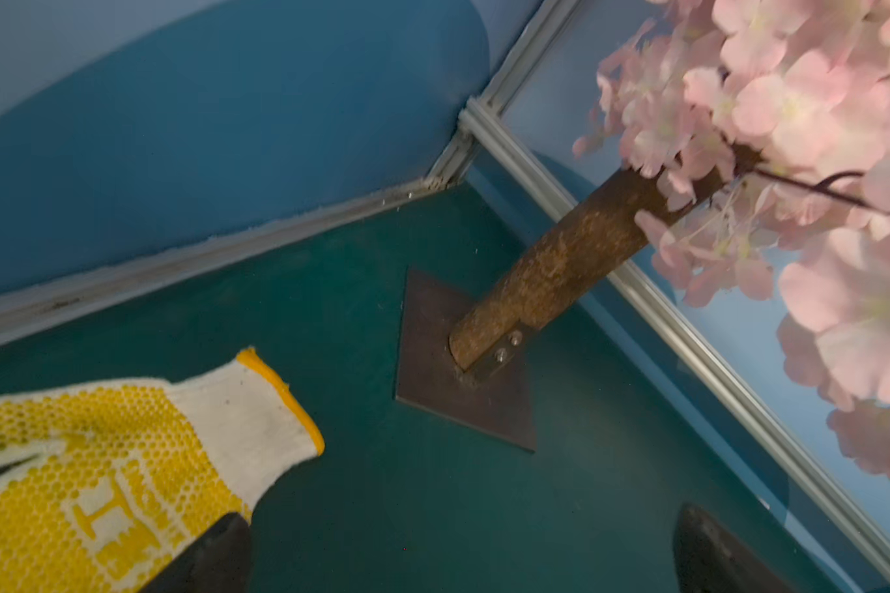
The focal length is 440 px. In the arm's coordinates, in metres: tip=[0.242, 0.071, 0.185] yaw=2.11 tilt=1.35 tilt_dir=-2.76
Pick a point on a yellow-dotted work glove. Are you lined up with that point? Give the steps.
Yellow-dotted work glove: at (67, 472)
Going straight down, the gripper lands: below the picture
Offset right in the picture ≈ -0.090 m
Offset up in the picture ≈ 0.048 m
Picture right, in the arm's axes = (cos(yaw), sin(yaw)) = (cos(2.11), sin(2.11)) = (-0.513, 0.858)
Picture up, in the arm's axes = (-sin(yaw), cos(yaw)) = (-0.858, -0.513)
Move = offset right × picture right + offset up × picture up = -0.090 × (-0.513, 0.858) + 0.048 × (-0.858, -0.513) = (0.005, -0.102) m
New position = tip + move = (0.242, 0.071) + (0.005, -0.102) = (0.247, -0.031) m
Distance to move = √(0.005² + (-0.102)²) = 0.102 m
Lined up (within 0.02 m)? 0.102 ≥ 0.02, so no
